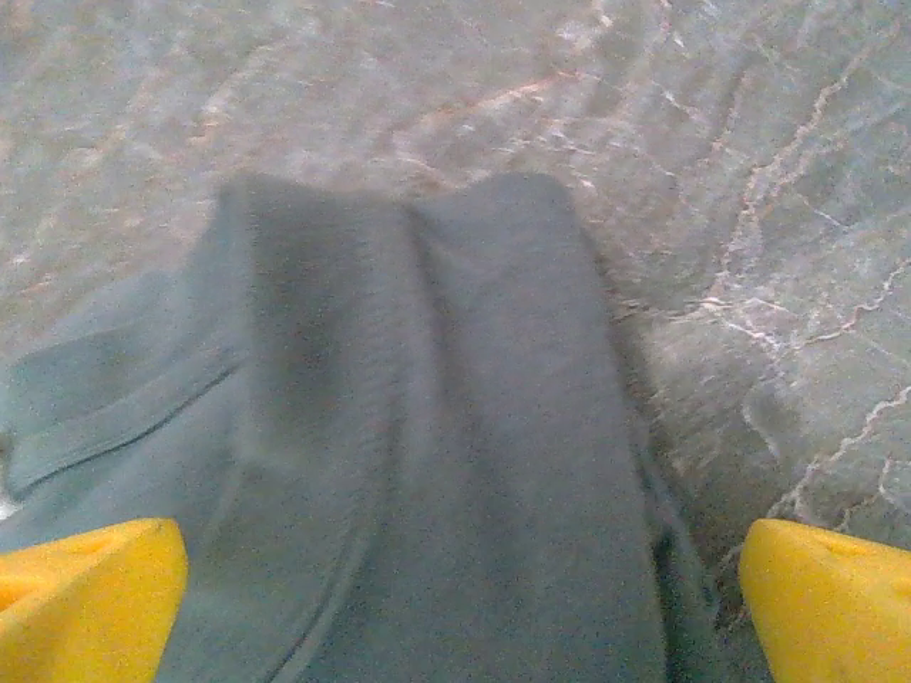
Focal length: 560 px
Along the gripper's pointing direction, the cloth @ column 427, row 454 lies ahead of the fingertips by 2.7 cm.
